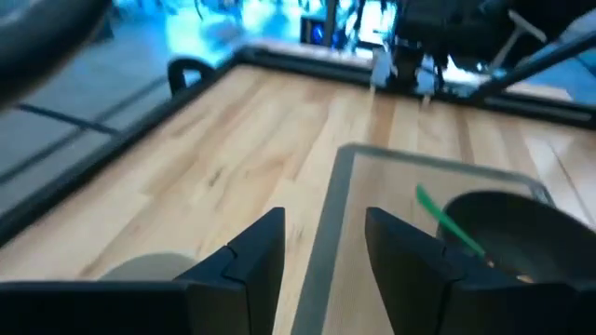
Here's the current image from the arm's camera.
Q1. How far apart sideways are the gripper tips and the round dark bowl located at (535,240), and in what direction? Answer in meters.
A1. 0.22 m to the right

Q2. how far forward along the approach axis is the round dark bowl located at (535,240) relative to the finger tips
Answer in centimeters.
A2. approximately 16 cm

